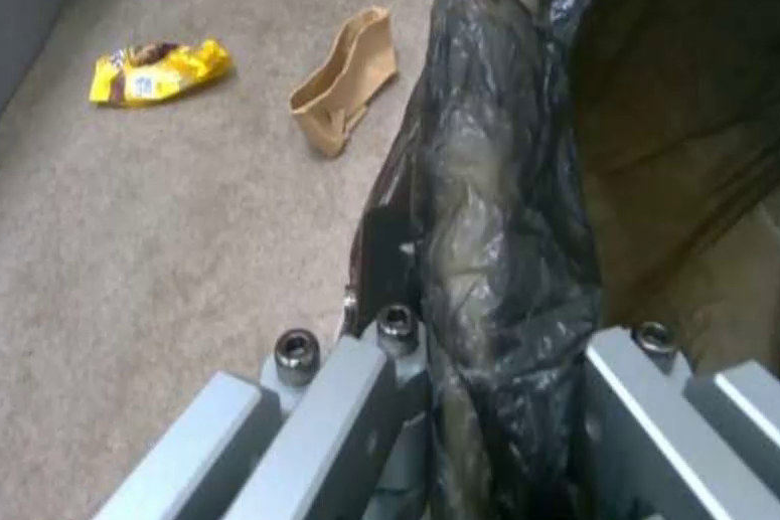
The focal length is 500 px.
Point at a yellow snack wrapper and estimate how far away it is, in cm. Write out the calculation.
Position in the image: (158, 69)
Edge pixels: (91, 82), (231, 65)
Size in the image = √((231 - 91)² + (82 - 65)²) = 141 px
True size ≈ 18.9 cm
Distance from the camera = focal length · true size / size in the image = 500 · 18.9 / 141 = 67.0 cm
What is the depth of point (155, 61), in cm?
66.8
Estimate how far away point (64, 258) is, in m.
0.535
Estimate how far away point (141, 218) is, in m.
0.564
